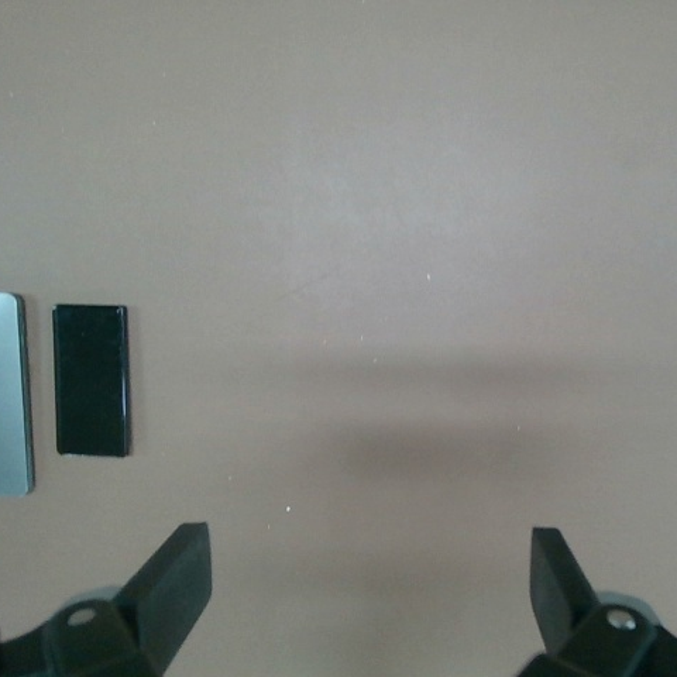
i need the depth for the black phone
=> ~54.8 cm
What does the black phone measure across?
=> ~7.6 cm
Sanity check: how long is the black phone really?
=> ~15.6 cm
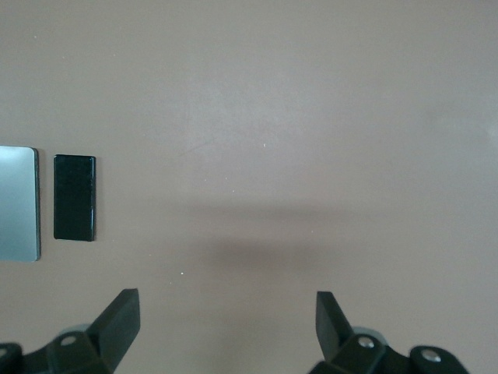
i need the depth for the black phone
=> ~54.2 cm
